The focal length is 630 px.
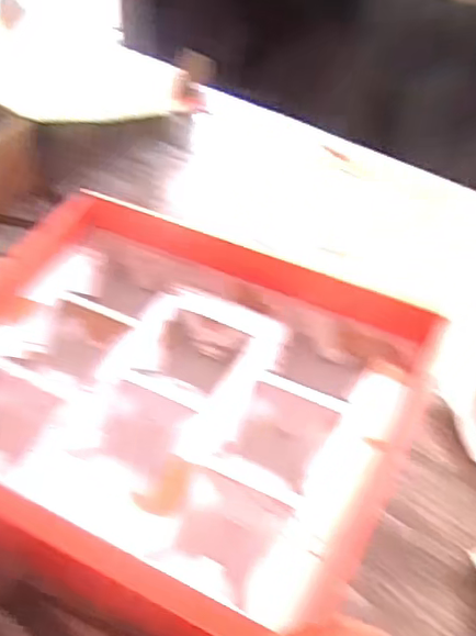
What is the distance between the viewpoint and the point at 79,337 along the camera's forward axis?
1.976 feet

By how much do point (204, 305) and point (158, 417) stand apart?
117 mm

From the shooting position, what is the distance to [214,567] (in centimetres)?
44.4

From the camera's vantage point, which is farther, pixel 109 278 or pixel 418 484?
pixel 109 278

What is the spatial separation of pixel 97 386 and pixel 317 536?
0.216 meters

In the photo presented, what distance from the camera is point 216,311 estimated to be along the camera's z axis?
23.12 inches

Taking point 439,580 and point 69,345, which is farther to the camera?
point 69,345

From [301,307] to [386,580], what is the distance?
26.4cm

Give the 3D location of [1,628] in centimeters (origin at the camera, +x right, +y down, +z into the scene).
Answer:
(-16.6, 21.7, 40.4)

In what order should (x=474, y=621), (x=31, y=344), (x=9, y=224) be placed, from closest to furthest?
(x=474, y=621)
(x=31, y=344)
(x=9, y=224)

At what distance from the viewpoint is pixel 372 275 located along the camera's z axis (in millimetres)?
823

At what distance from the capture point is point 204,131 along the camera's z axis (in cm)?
92.3

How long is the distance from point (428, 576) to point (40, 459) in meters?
0.306

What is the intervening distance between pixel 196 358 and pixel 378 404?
0.563 feet

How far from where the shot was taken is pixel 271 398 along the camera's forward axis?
1.770 ft

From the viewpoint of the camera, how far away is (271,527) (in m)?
0.463

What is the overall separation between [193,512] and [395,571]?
156mm

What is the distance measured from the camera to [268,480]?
47.4 centimetres

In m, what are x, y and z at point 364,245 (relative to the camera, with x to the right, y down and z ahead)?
(0.151, -0.083, 0.822)

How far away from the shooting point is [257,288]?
2.088 feet

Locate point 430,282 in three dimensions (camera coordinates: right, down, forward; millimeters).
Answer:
(224, -36, 797)

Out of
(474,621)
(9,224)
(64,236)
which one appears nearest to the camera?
(474,621)

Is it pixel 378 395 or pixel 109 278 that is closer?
pixel 378 395
